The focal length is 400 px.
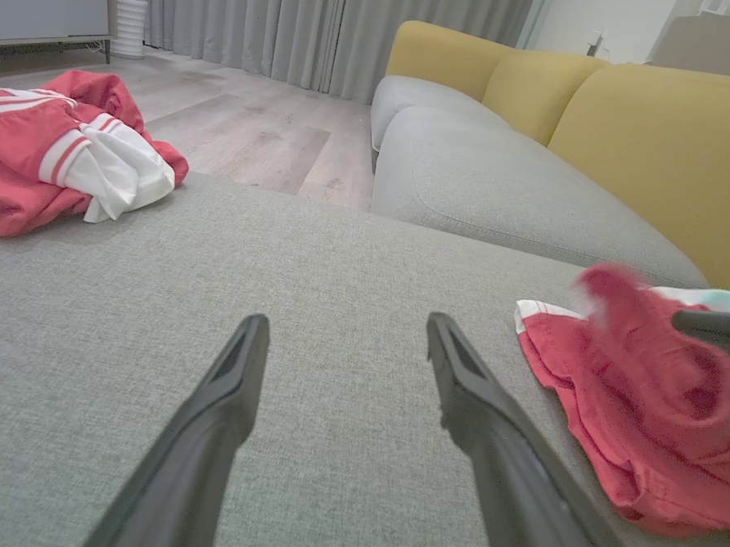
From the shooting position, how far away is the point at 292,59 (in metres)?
3.35

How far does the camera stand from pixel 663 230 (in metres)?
0.90

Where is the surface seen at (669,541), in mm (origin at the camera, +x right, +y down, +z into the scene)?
(143, 126, 181)

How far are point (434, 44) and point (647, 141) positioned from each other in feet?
6.23

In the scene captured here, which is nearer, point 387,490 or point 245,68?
point 387,490

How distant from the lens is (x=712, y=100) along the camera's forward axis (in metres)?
0.89

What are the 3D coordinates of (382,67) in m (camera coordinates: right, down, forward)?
(0.143, -1.699, 3.379)

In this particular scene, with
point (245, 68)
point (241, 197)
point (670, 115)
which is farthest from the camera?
point (245, 68)

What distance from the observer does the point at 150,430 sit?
165 millimetres

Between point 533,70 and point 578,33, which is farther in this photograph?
point 578,33

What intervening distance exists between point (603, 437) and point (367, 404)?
117 millimetres

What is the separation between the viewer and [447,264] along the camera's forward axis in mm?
359

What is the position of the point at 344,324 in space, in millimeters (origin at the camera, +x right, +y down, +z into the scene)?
(-13, 32, 250)

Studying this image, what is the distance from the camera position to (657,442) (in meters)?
0.19

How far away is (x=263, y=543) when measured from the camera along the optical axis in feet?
0.47

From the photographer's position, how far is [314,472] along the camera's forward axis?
16.7 centimetres

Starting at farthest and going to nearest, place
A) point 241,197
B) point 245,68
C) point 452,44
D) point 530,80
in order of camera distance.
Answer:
point 245,68 → point 452,44 → point 530,80 → point 241,197

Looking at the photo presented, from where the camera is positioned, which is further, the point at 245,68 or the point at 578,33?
the point at 245,68

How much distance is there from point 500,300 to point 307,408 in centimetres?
19.3

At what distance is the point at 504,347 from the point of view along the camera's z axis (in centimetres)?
26.8

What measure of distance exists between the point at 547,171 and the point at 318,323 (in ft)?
2.81

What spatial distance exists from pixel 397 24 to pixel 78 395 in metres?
3.69

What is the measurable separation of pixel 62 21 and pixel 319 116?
1.42 m
